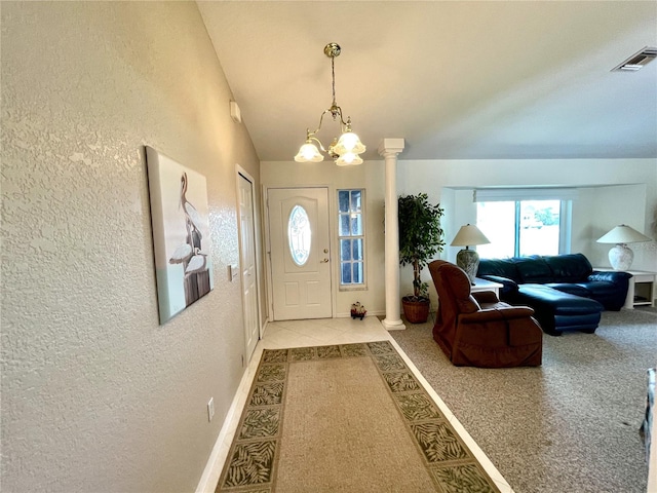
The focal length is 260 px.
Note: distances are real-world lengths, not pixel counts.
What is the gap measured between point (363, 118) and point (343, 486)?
10.2 feet

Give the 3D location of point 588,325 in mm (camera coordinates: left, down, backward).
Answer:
(-3108, 938, -3088)

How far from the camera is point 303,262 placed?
3.93 m

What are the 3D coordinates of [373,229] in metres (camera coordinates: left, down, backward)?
(-0.69, -0.26, -3.97)

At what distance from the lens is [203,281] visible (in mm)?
1480

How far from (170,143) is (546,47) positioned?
2.83 m

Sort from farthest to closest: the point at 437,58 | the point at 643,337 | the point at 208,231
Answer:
the point at 643,337 → the point at 437,58 → the point at 208,231

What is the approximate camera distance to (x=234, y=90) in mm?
2395

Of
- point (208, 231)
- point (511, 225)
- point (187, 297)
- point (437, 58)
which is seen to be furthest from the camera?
point (511, 225)

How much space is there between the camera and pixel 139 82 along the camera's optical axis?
40.3 inches

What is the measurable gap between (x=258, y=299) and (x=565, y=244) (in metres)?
5.54

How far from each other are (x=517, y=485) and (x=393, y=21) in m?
2.94

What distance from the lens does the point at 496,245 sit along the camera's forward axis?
477cm

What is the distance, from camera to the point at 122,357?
0.86 meters

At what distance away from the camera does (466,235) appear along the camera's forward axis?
11.6 feet

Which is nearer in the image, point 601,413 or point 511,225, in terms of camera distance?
point 601,413

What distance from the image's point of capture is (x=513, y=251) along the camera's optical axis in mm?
4789

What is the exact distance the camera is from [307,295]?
3979mm

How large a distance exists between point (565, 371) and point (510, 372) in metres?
0.49

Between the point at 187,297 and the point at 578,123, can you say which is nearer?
the point at 187,297

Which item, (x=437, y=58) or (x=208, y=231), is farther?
(x=437, y=58)

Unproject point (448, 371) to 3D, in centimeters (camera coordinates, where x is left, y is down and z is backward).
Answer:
(-113, 117, -243)

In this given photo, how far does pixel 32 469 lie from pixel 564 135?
16.8ft
